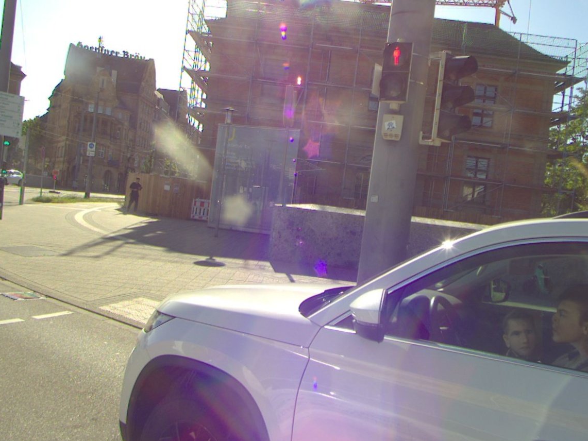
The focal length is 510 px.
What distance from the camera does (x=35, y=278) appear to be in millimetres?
8179

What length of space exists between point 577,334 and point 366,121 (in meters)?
26.4

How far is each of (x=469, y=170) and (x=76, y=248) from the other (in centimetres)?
2367

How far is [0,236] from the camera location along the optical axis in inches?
489

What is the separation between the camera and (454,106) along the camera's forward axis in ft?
16.0

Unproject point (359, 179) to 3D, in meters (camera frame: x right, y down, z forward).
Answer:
(4.51, -2.74, 34.76)

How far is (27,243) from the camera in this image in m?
11.8

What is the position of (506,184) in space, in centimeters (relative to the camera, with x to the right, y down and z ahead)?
(1180, -192, 2810)

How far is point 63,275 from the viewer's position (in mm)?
8620

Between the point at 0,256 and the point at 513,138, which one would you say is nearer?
the point at 0,256

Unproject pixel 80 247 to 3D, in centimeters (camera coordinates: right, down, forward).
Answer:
(-497, 60, 1187)

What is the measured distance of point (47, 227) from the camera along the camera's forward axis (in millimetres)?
15325

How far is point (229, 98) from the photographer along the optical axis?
2954 cm

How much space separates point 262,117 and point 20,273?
69.1 ft

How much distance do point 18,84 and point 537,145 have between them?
7504 cm

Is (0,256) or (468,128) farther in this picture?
(0,256)

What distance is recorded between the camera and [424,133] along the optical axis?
514cm

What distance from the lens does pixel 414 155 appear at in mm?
4938

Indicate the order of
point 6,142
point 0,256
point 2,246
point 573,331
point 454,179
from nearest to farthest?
point 573,331 < point 0,256 < point 2,246 < point 6,142 < point 454,179

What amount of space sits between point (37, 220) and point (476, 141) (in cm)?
2207

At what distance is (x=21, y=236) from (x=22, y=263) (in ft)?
13.3

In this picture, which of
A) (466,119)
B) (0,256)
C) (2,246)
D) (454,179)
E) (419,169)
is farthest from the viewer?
(454,179)

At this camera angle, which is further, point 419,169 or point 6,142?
point 6,142
